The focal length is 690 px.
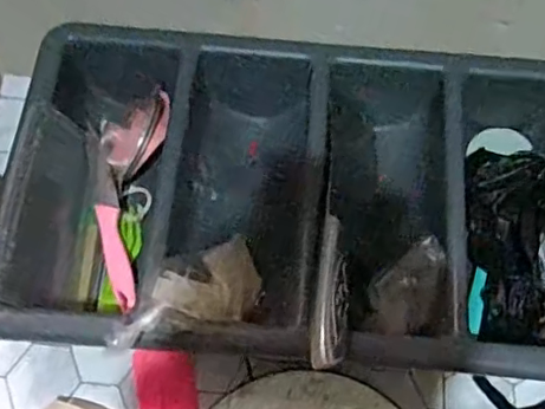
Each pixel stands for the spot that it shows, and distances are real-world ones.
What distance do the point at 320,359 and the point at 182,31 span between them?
324 millimetres

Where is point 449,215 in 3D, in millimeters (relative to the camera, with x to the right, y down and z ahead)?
(148, 9, 571)

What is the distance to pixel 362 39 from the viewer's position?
24.91 inches

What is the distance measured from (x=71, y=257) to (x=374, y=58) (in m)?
0.330

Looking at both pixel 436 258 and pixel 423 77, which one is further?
pixel 423 77

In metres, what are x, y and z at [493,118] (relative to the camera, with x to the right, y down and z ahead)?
(0.228, -0.088, 0.701)

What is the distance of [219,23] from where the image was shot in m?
0.632

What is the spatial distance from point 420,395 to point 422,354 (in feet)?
0.271

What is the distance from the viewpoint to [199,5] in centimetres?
61.8

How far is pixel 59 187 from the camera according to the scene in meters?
0.622

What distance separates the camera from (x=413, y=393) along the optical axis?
606mm

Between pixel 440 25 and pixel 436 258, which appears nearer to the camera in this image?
pixel 436 258

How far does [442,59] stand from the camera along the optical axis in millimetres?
626

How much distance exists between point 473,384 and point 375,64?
0.992ft

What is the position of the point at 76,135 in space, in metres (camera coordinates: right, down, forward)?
(-0.175, -0.062, 0.627)

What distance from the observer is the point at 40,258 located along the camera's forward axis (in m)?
0.614

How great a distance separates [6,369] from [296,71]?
0.372 meters

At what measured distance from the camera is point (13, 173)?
58.4cm

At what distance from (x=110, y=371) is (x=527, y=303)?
36.8 centimetres

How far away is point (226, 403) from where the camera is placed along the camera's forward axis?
570mm
